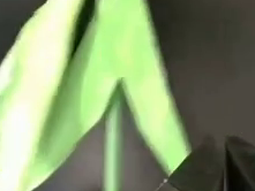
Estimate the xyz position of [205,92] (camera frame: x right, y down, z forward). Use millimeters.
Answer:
(34, -1, 157)

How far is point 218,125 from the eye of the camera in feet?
0.535

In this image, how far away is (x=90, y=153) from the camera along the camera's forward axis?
162mm

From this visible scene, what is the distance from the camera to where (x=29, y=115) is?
0.475 feet

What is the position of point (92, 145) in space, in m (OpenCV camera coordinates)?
(-0.014, 0.021, 0.161)

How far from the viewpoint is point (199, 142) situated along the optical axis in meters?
0.164

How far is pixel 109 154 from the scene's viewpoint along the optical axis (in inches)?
6.42

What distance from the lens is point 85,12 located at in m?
0.137

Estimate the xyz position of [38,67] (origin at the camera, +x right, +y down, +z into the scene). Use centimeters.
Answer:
(-3.1, -1.0, 14.1)

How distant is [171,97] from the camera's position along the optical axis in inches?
6.12

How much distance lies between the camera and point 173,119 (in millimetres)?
159

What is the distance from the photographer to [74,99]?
0.150 m
